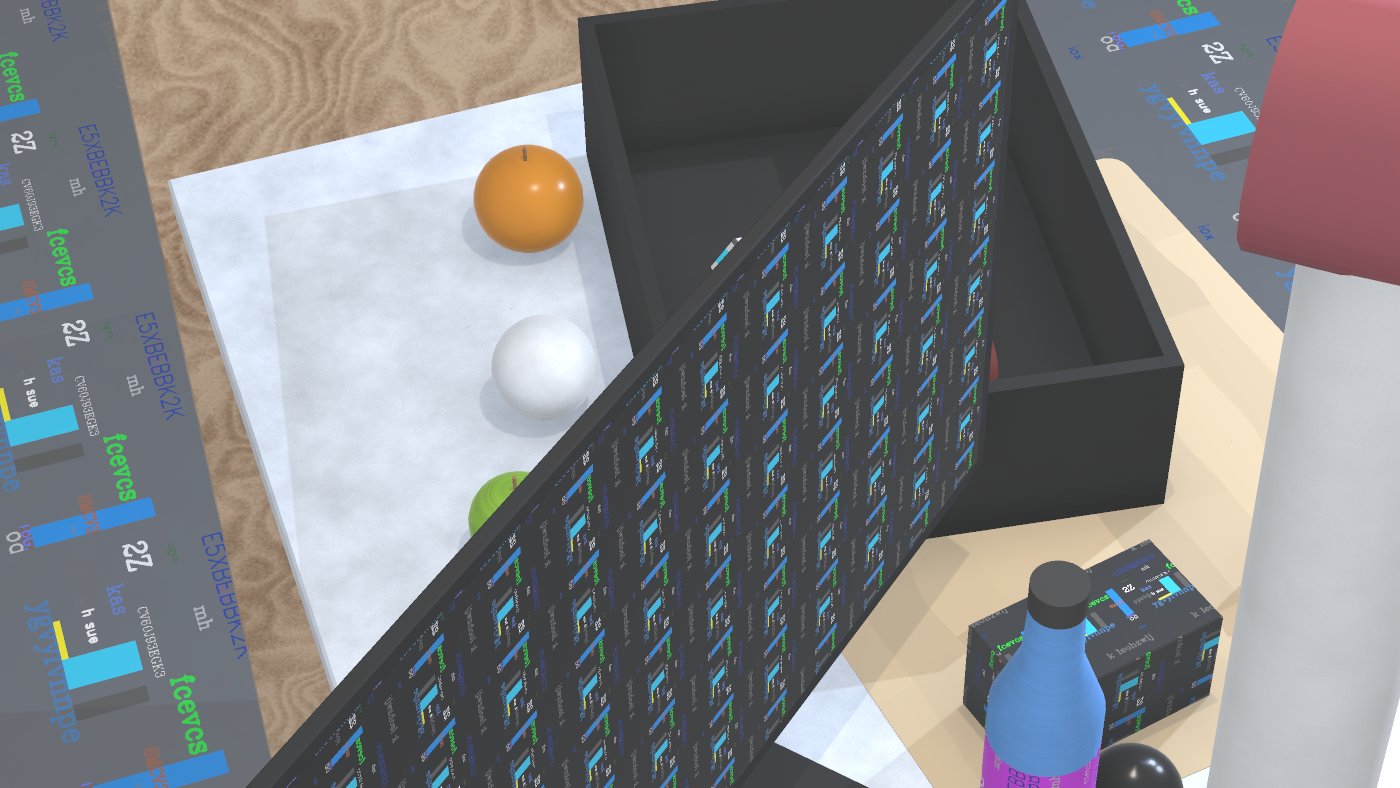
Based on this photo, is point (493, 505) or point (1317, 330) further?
point (493, 505)

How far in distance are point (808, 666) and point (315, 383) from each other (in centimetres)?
46.6

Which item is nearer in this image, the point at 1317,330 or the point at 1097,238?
the point at 1317,330

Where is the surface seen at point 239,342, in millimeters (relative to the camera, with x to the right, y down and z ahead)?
(-303, -34, 1800)

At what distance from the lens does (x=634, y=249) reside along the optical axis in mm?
1677

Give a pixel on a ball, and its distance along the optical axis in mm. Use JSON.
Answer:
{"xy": [543, 367], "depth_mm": 1696}

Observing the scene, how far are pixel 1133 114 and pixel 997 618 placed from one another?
1.899 m

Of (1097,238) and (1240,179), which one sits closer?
(1097,238)

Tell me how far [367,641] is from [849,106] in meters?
0.556

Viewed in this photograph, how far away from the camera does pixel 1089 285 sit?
1.747m

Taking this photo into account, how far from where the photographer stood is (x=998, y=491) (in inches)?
64.80

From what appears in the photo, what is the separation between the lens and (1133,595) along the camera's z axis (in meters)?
1.537

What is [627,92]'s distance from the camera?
1882 millimetres

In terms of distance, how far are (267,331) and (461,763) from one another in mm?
739

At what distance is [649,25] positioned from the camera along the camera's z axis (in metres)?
1.845

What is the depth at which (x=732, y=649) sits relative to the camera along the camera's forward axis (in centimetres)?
134.6

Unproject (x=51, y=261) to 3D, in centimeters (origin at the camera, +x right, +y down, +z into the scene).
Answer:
(-75.5, -15.4, 318.3)

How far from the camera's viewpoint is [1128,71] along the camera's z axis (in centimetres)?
339.0
